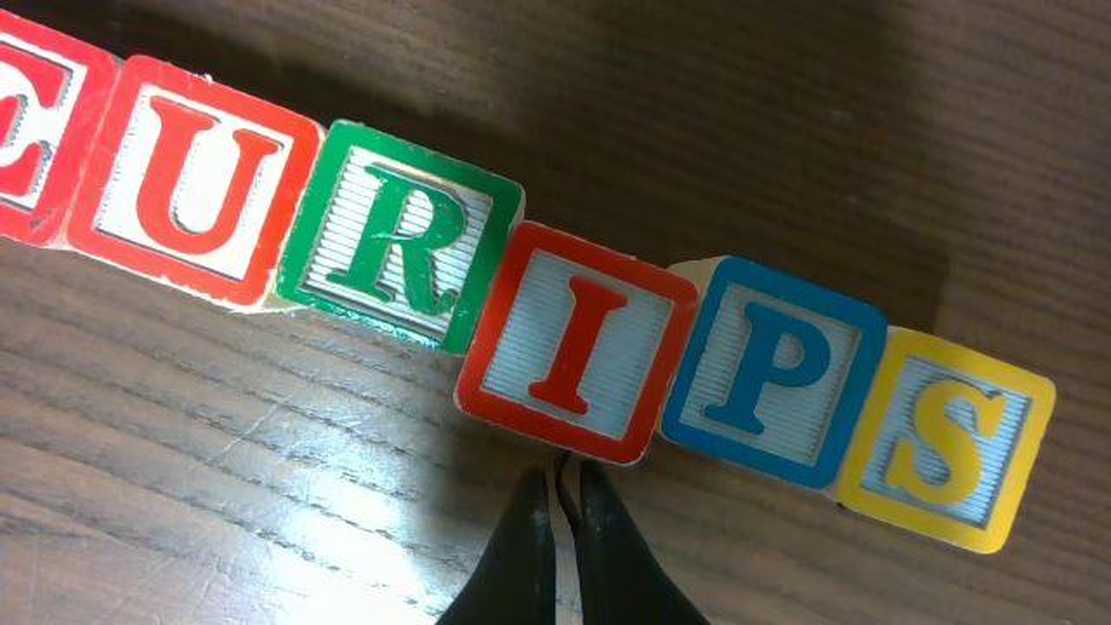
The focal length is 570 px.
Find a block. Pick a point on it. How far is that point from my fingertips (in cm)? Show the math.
Where the fingertips would meet: pixel (548, 517), depth ≈ 9.5 cm
Block: pixel (587, 315), depth ≈ 8.4 cm
Forward = object depth − fingertip depth = 8.4 − 9.5 = -1.1 cm
Right of the fingertips ≈ 0.6 cm
Down from the fingertips ≈ -3.4 cm
Total distance = √(forward² + right² + down²) = √((-1.1)² + 0.6² + (-3.4)²) = 3.6 cm
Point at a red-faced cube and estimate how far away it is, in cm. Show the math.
Location: (198, 172)
Edge pixels: (96, 150), (292, 217)
Apparent size = √((292 − 96)² + (217 − 150)²) = 207 px
Physical size ≈ 2.9 cm
Distance from the camera = focal length × physical size ÷ apparent size = 570 × 2.9 ÷ 207 = 8.0 cm
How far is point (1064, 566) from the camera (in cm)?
12.3
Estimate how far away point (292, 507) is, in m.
0.113
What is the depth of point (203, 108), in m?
0.080
